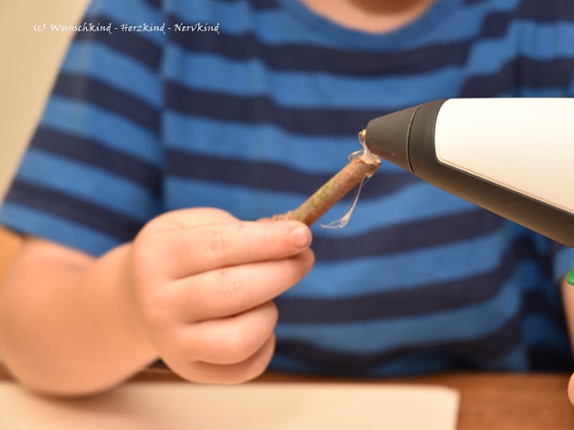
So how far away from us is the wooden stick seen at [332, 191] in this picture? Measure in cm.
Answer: The camera is 30.1 cm from the wooden stick seen at [332, 191].
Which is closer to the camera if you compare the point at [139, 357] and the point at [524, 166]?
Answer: Should be the point at [524, 166].
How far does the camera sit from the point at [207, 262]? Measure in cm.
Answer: Around 31.5 cm.
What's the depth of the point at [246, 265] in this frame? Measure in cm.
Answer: Somewhere near 31.2 cm.
